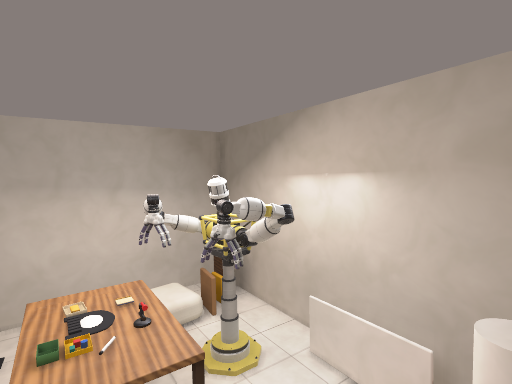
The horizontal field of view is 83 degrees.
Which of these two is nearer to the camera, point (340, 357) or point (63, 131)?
point (340, 357)

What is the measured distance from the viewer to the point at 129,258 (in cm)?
400.0

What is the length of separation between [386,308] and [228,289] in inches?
53.80

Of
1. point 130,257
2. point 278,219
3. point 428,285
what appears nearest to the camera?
point 278,219

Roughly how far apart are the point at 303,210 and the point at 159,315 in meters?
1.85

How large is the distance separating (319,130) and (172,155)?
2299 millimetres

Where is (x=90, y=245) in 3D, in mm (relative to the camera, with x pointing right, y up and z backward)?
(-2119, -685, -3726)

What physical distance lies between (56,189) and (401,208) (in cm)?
374.9

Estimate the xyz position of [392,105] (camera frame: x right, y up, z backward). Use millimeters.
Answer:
(1087, 689, -2318)

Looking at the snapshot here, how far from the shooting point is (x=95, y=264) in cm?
376.6

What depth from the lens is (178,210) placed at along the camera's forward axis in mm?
4370

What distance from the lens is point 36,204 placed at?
339.4cm

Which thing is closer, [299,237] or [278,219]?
[278,219]

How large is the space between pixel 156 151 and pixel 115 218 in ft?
3.51

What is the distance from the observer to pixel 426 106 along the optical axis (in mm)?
2109

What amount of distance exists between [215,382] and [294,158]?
227.4 cm

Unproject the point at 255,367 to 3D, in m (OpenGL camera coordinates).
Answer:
(-0.004, -1.551, -2.571)

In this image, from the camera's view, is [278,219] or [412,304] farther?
[412,304]

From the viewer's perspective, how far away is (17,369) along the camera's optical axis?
4.516 ft

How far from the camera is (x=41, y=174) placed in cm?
341.0

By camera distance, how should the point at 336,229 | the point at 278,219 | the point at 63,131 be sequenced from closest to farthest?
the point at 278,219 → the point at 336,229 → the point at 63,131

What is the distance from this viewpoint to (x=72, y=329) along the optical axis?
5.532ft

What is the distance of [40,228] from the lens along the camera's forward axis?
3424 mm
